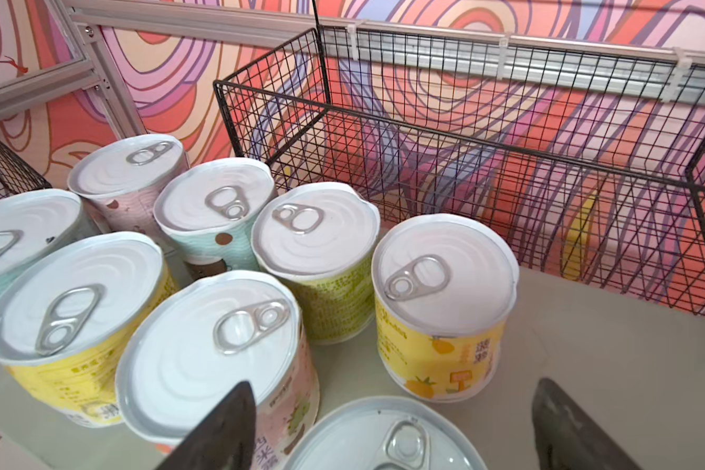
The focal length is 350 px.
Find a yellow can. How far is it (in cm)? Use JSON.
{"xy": [445, 263], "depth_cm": 18.5}
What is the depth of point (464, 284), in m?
0.18
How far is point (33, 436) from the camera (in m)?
0.19
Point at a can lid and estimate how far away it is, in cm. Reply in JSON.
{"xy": [221, 335], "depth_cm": 15.8}
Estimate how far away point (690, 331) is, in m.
0.22
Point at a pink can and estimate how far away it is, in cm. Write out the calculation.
Pixel: (119, 178)
Endpoints: (70, 175), (160, 191)
Apparent span = √((160 − 70)² + (191 − 175)²) = 91 px
Real span ≈ 6.8 cm
Distance from the camera = focal length × real span / apparent span = 350 × 6.8 / 91 = 26.2 cm
